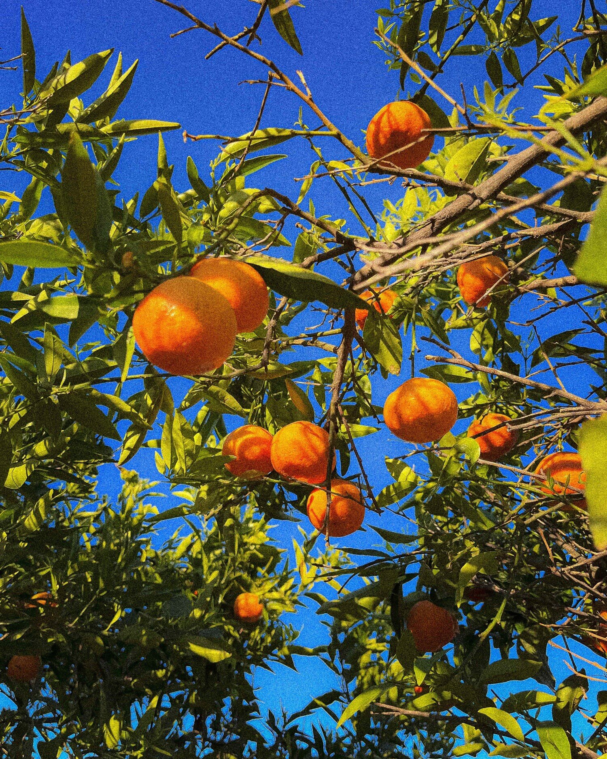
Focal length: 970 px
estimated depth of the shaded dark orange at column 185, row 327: 618 mm.
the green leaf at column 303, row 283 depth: 608 mm.
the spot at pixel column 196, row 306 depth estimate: 616 mm.
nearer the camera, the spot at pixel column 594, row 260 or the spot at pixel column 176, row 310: The spot at pixel column 594, row 260.
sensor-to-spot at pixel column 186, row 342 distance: 630 mm.
